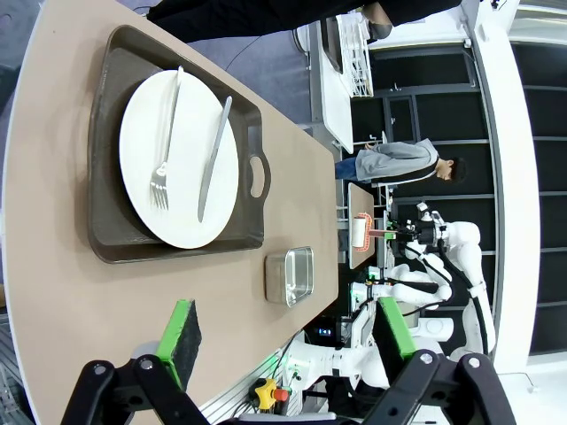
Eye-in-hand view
Say which is nearer to the lens: the point at column 369, row 286 or the point at column 541, row 154.

The point at column 369, row 286.

Say which is nearer to the lens: the point at column 272, row 42 or the point at column 27, row 281.

The point at column 27, row 281.

Say which is nearer to the lens: the point at column 533, row 397 or the point at column 494, row 32.

The point at column 533, row 397.

The point at column 535, row 242 is how far from the camera (centimetres)?

317 cm.

What is the direct line distance between the point at column 369, row 286 and the point at column 272, row 42 (centimetres)?

216 cm.

